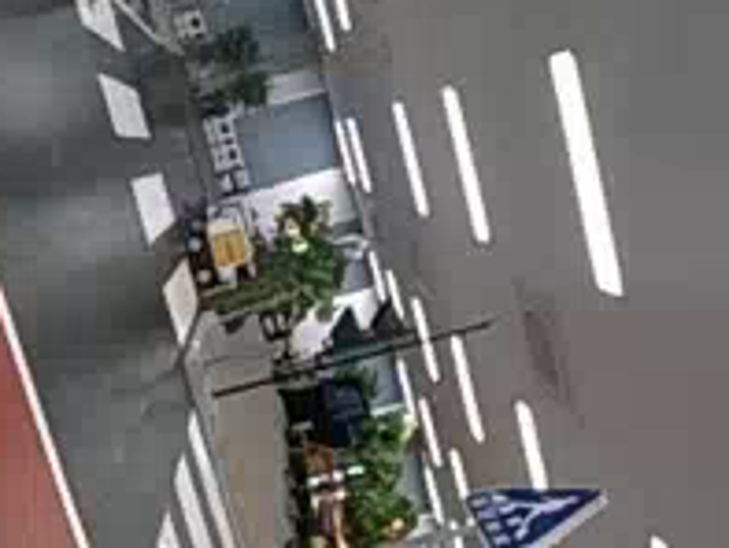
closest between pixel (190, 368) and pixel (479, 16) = Pixel (479, 16).
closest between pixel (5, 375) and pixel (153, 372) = Pixel (5, 375).
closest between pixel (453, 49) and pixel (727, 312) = Pixel (727, 312).
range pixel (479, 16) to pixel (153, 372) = 327 centimetres.
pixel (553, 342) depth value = 586 centimetres.
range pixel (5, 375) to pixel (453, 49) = 446 centimetres.
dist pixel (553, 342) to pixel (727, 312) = 247 centimetres.
